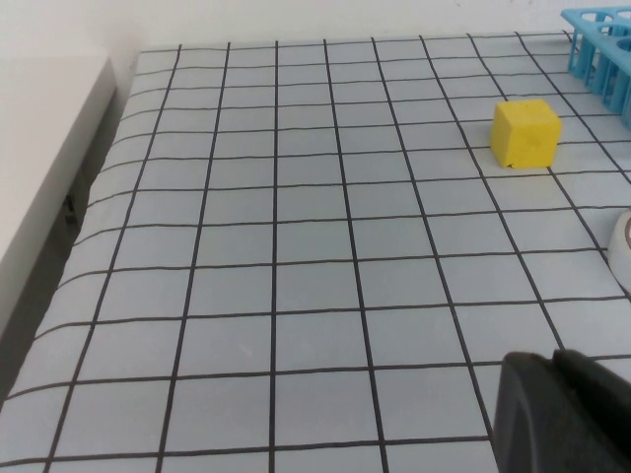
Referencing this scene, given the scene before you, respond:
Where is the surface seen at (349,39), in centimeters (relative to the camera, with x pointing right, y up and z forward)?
(3.5, 22.5, 66.5)

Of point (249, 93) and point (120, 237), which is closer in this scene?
point (120, 237)

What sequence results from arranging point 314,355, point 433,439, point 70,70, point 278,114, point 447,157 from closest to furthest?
point 433,439 < point 314,355 < point 447,157 < point 278,114 < point 70,70

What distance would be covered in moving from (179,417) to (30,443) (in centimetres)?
6.9

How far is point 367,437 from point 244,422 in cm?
5.9

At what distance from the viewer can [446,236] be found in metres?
0.396

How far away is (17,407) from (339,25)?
51.3 centimetres

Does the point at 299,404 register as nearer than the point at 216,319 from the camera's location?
Yes

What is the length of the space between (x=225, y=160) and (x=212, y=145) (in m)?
0.027

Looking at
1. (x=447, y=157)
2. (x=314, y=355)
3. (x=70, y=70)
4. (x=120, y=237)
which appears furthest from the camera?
(x=70, y=70)

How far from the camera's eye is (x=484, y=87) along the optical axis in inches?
22.38

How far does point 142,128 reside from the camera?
1.706 ft

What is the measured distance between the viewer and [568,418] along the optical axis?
8.6cm

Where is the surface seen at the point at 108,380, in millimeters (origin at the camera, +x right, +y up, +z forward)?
(-107, -71, 309)

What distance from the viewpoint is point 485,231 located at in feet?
1.312

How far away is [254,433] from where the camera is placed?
284mm

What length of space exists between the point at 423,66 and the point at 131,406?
44.9cm

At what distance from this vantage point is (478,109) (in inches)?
21.04

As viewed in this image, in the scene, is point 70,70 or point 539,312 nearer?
point 539,312

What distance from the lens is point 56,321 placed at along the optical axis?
0.345 metres

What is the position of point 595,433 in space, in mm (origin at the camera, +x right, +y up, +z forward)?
(38, -26, 82)

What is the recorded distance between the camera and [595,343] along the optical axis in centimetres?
32.3

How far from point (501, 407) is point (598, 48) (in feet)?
1.579
